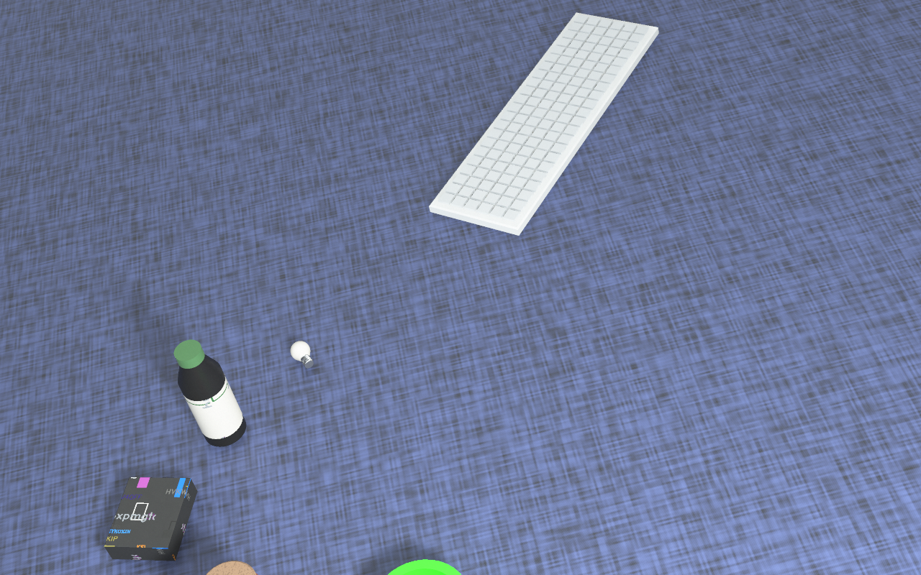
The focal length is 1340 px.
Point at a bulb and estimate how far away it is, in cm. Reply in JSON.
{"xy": [301, 353], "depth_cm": 157.4}
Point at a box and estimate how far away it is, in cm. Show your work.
Pixel: (151, 519)
Opposite edges: (138, 559), (163, 478)
Span in pixels = sqrt((163 - 138)^2 + (559 - 478)^2) = 85 px
Physical span ≈ 9.2 cm
Depth = focal length * physical span / span in pixels = 1340 * 9.2 / 85 = 145.0 cm
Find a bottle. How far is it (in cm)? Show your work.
Pixel: (209, 395)
Opposite edges: (187, 402), (227, 382)
Span in pixels = sqrt((227 - 187)^2 + (402 - 382)^2) = 45 px
Physical span ≈ 4.9 cm
Depth = focal length * physical span / span in pixels = 1340 * 4.9 / 45 = 145.9 cm
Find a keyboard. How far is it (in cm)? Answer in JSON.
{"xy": [544, 123], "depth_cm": 179.1}
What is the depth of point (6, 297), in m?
1.756
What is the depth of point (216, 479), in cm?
148.9
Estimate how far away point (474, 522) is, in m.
1.393
